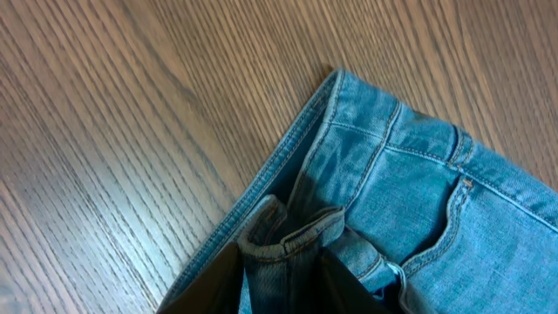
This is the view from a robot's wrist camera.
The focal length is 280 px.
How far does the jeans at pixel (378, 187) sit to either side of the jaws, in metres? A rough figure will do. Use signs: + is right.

+0.06

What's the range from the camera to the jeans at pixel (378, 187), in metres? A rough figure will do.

0.17

